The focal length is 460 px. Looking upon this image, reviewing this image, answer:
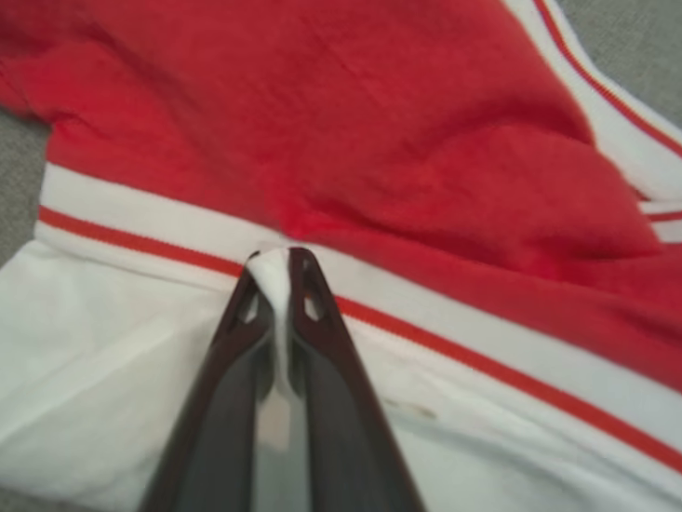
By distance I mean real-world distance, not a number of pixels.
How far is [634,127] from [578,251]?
4.8 cm

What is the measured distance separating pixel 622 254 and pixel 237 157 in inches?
3.60

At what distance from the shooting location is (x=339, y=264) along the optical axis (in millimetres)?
106

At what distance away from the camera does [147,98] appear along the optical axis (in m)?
0.107

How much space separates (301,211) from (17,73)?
0.082m

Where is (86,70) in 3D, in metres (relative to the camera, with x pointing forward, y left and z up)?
(0.105, 0.064, 0.047)

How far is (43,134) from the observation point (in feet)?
0.343

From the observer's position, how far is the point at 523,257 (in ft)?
0.368

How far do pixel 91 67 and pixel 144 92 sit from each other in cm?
1.6

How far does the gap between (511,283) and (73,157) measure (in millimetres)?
105

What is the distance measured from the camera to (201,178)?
10.6 cm

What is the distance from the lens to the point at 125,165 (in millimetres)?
103

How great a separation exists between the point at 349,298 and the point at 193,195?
0.044 m

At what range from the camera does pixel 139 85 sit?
106 mm

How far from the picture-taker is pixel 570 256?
0.375 feet

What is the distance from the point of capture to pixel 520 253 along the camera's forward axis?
0.112 m

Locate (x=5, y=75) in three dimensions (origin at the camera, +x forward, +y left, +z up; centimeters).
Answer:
(10.4, 8.7, 4.7)

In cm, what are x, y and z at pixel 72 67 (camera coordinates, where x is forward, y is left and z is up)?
(10.5, 6.8, 4.8)
